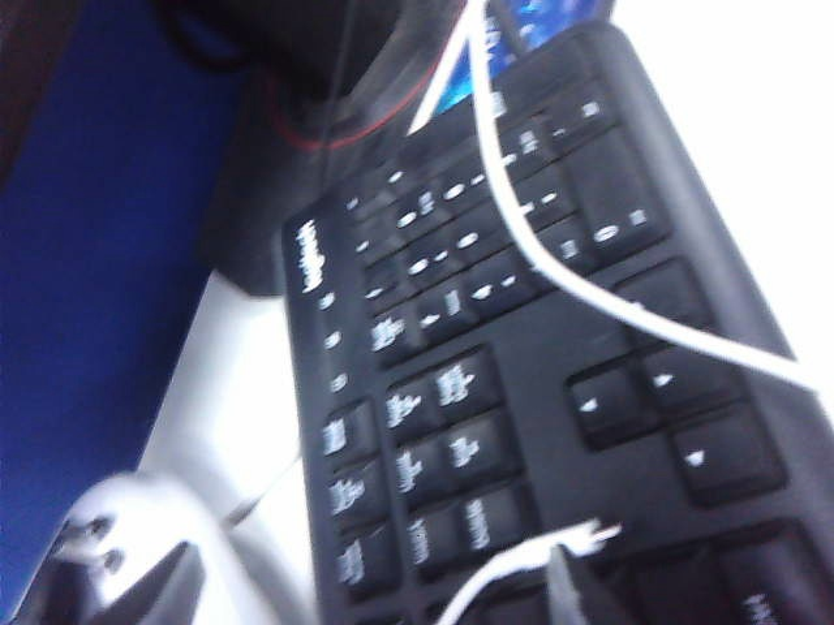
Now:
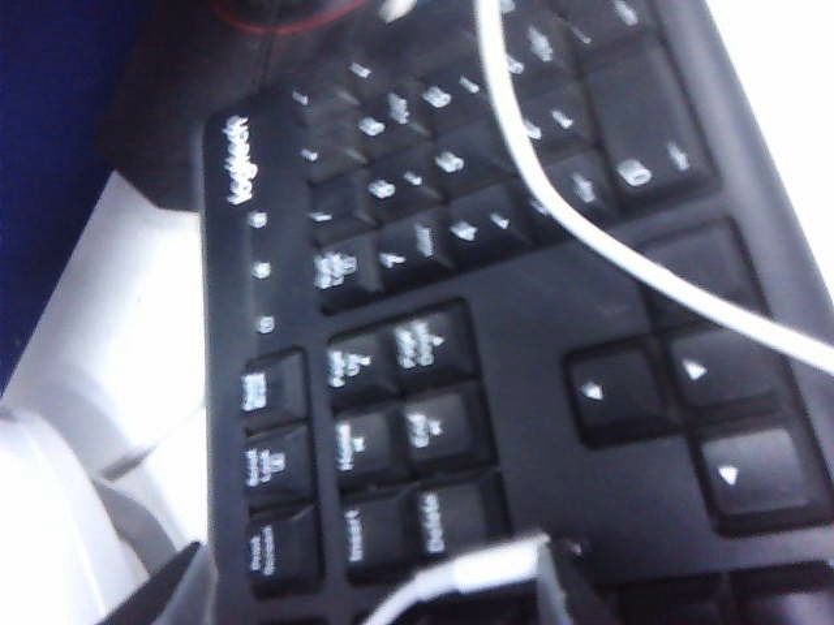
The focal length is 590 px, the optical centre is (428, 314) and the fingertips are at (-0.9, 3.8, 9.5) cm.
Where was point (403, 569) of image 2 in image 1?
[459, 565]
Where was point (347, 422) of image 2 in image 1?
[407, 451]
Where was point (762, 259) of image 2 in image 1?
[710, 287]
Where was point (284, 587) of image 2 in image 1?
[372, 590]
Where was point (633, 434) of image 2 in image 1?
[624, 435]
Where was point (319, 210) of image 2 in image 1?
[372, 287]
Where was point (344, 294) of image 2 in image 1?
[396, 351]
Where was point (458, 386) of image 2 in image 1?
[488, 413]
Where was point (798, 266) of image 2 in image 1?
[741, 289]
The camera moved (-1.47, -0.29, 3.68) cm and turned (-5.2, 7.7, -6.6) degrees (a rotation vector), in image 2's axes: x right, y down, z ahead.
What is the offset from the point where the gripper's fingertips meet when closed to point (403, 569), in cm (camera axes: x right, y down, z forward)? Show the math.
Same point in image 1: (459, 565)
Lens distortion: small
With the camera's turn undone = (459, 565) rotated by (5.2, -7.7, 6.6) degrees = (355, 502)
Parallax in y = 502 − 569 = -67 px
Pixels from centre = 502 − 314 = 188 px
Depth = (focal length × move down − pixels from centre × move ahead) / parallax = (590 × (-0.29) − 188 × 3.68) / (-67) = (-171.1 − 691.84) / (-67) = -862.94 / (-67) = 12.9 cm
Right of the camera = (x − centre x) × depth / focal length = (403 − 428) × 12.9 / 590 = -0.5 cm
Down from the camera = (y − centre y) × depth / focal length = (569 − 314) × 12.9 / 590 = 5.6 cm
Offset = (right, down, depth) − fingertips = (-0.5, 5.6, 12.9) − (-0.9, 3.8, 9.5) = (0.4, 1.8, 3.4) cm
If I closed now, would that point be between the fingertips? no
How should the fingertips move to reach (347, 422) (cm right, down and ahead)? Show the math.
Same point in image 1: (407, 451)
Lens distortion: small
With the camera's turn undone = (407, 451) rotated by (5.2, -7.7, 6.6) degrees = (315, 389)
Parallax in y = 389 − 422 = -33 px
Pixels from centre = 389 − 314 = 75 px
Depth = (focal length × move down − pixels from centre × move ahead) / parallax = (590 × (-0.29) − 75 × 3.68) / (-33) = (-171.1 − 276) / (-33) = -447.1 / (-33) = 13.5 cm
Right of the camera = (x − centre x) × depth / focal length = (347 − 428) × 13.5 / 590 = -1.9 cm
Down from the camera = (y − centre y) × depth / focal length = (422 − 314) × 13.5 / 590 = 2.5 cm
Offset = (right, down, depth) − fingertips = (-1.9, 2.5, 13.5) − (-0.9, 3.8, 9.5) = (-1.0, -1.3, 4.0) cm
If I closed now, would that point be between the fingertips? no
